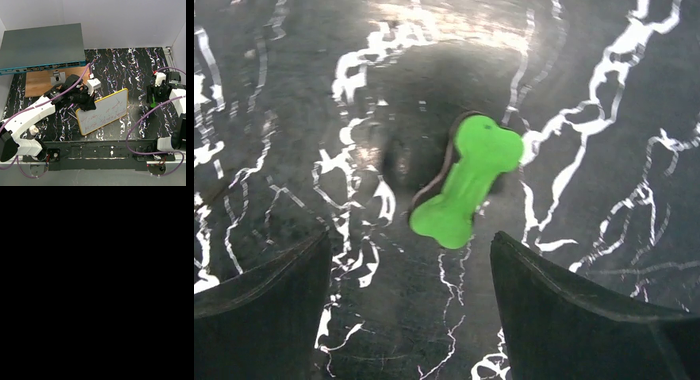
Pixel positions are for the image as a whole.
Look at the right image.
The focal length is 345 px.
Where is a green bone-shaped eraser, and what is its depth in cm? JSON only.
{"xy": [467, 180], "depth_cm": 18.1}
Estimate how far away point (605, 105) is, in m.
0.182
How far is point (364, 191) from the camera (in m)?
0.212
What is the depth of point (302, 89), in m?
0.193
